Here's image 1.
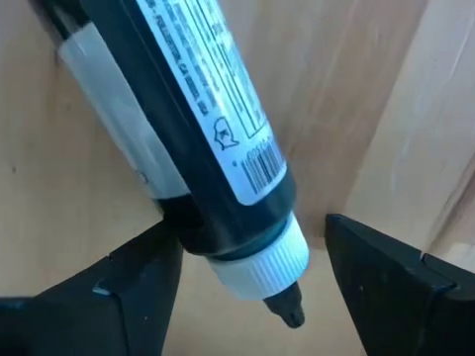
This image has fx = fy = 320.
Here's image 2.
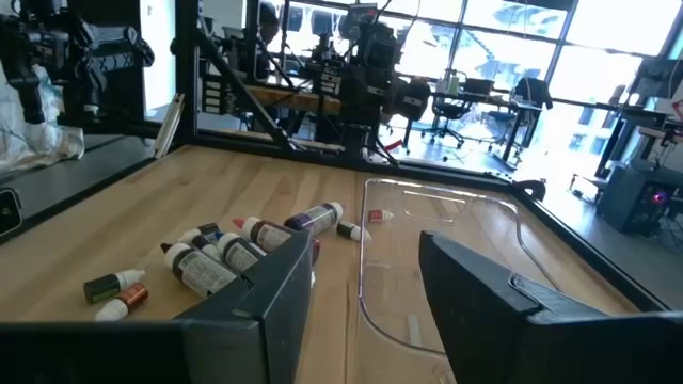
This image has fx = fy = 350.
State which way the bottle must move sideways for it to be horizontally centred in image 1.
right
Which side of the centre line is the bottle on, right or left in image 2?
left
